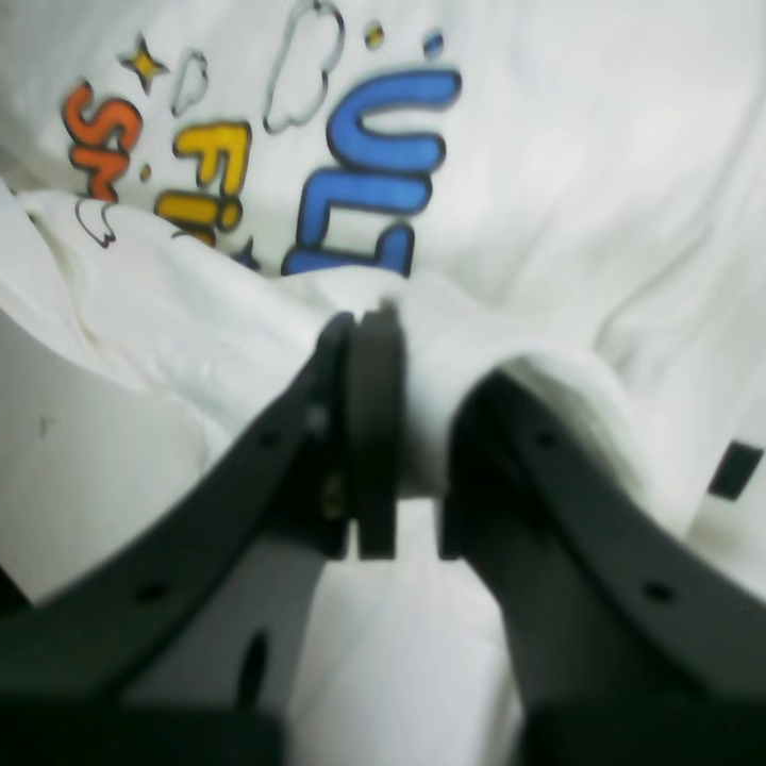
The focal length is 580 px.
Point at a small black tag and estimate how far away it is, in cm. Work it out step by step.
Pixel: (742, 459)
Opposite edges: (722, 497), (748, 445)
Apparent size = √((748 - 722)² + (497 - 445)²) = 58 px
Actual size ≈ 1.7 cm
Depth = focal length · actual size / apparent size = 580 · 1.7 / 58 = 17.0 cm
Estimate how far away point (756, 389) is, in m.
0.171
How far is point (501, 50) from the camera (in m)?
0.235
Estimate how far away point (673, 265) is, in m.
0.186
